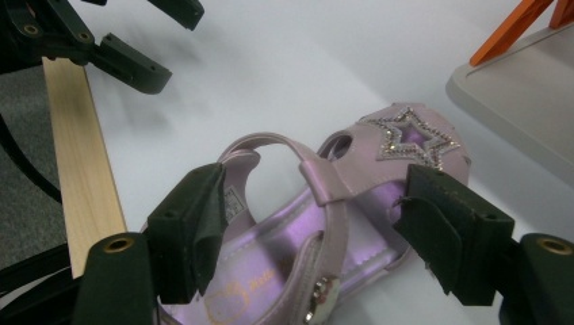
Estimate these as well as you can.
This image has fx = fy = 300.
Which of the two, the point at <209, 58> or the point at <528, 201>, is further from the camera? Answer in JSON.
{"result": "point at <209, 58>"}
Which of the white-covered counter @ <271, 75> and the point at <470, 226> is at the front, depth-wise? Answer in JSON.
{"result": "point at <470, 226>"}
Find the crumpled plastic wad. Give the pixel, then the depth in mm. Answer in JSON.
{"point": null, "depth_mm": null}
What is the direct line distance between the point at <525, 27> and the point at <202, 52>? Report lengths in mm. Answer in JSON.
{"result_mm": 261}
